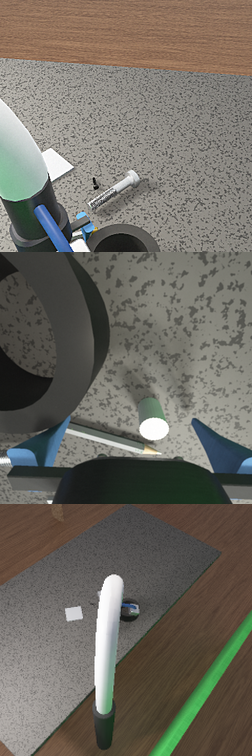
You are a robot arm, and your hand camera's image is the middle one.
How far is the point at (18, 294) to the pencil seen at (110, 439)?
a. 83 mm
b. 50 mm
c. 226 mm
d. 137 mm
d

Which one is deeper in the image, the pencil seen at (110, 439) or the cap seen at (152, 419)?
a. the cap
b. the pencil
b

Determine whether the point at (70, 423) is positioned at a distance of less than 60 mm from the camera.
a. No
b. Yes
a

